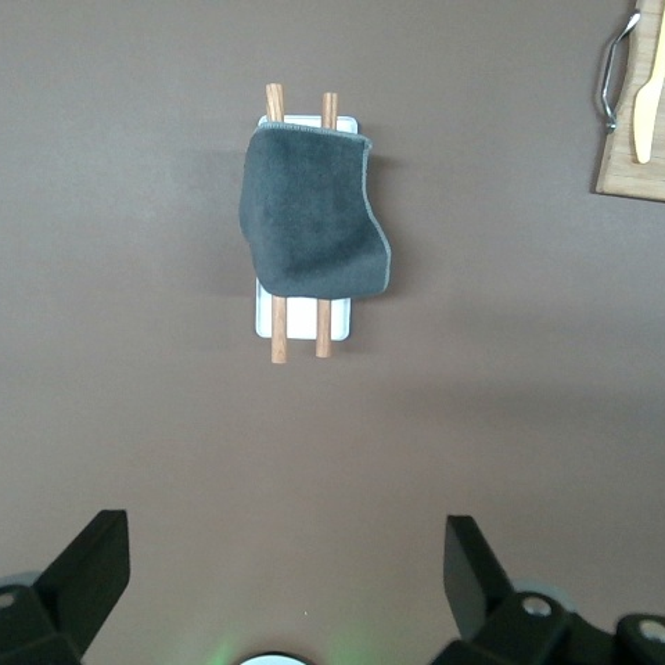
Prompt: In the wrist camera image, what side-to-side and up-down translation aligns the tool tip with the dark grey cloth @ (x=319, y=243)?
Response: right 0.8 cm, then up 11.9 cm

Prompt: How far must you still advance to be level with the dark grey cloth?
Response: approximately 33.3 cm

